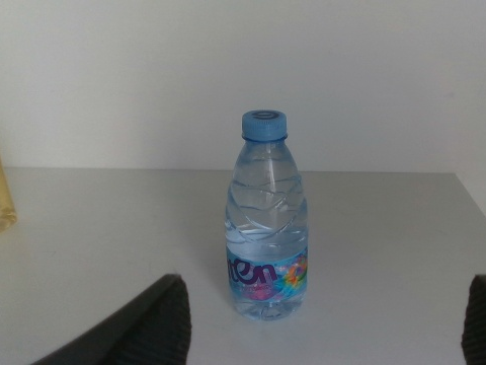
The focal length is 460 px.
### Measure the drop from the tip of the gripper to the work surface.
approx. 7.2 inches

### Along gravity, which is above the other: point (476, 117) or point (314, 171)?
point (476, 117)

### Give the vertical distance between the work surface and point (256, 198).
approx. 4.4 inches

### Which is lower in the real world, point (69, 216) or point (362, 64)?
point (69, 216)

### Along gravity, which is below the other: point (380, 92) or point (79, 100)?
point (79, 100)

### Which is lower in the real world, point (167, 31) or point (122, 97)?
point (122, 97)

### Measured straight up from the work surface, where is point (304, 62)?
approx. 6.1 inches

